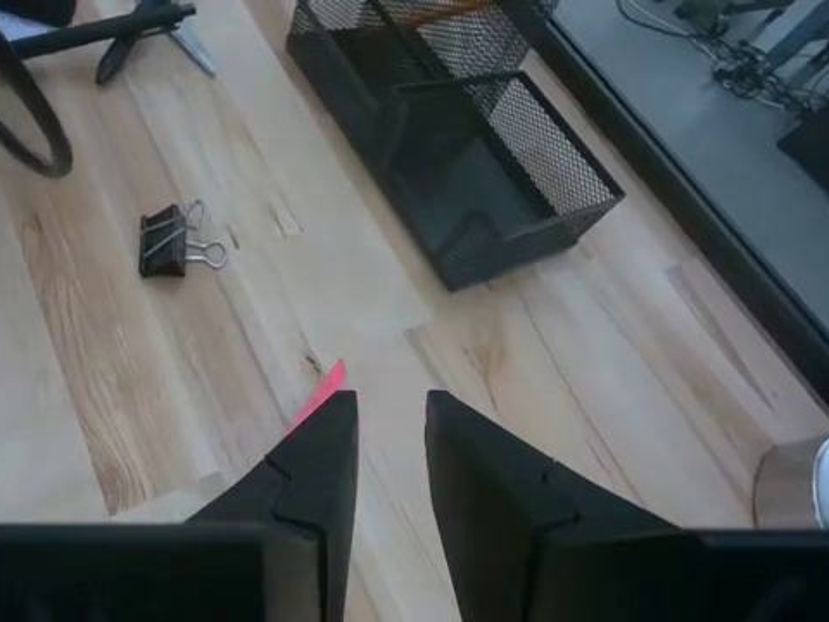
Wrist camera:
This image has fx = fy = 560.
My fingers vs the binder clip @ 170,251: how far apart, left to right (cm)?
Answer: 8.9 cm to the left or so.
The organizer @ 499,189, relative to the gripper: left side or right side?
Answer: Right, no doubt.
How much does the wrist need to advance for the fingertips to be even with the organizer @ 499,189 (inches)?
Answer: About 10.6 in along the axis.
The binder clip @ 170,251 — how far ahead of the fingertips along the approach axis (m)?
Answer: I'd say 0.157 m.
